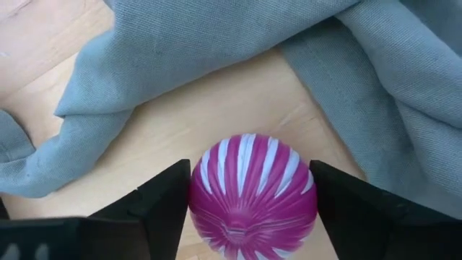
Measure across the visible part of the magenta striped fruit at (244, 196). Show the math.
Real size ≈ 4.8 cm
Edges: (190, 196), (315, 196)
Apparent size = 315 − 190 = 125 px
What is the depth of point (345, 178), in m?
0.084
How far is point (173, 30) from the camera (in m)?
0.089
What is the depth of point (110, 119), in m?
0.120
